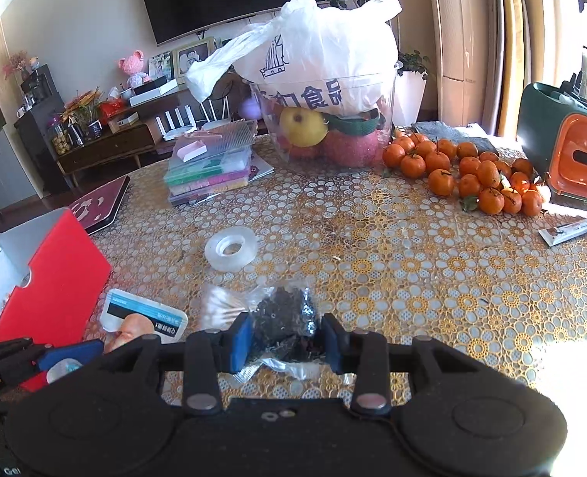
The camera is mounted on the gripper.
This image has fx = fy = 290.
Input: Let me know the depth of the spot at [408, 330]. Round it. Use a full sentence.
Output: The spot at [408, 330] is at a depth of 8 in.
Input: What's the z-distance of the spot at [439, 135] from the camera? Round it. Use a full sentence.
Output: The spot at [439, 135] appears at a camera distance of 17 in.
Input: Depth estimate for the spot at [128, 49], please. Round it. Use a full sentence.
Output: From where the picture was taken, the spot at [128, 49] is about 59 in away.
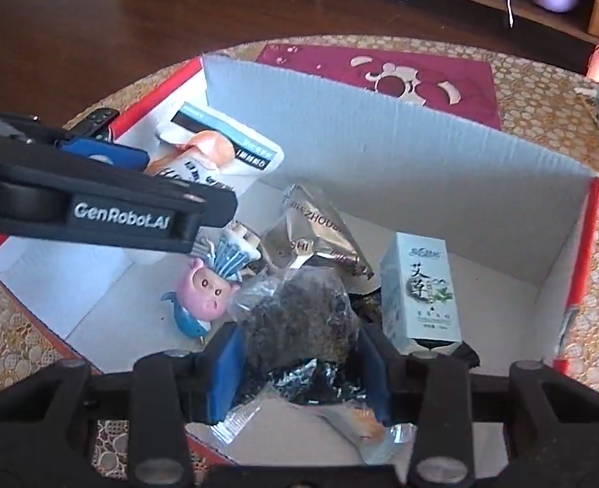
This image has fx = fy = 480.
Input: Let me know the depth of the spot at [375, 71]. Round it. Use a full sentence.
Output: The spot at [375, 71] is at a depth of 18 in.
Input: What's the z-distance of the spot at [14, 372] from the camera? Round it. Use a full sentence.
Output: The spot at [14, 372] appears at a camera distance of 11 in.
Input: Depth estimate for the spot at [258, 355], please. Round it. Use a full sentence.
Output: From where the picture was taken, the spot at [258, 355] is about 5 in away.
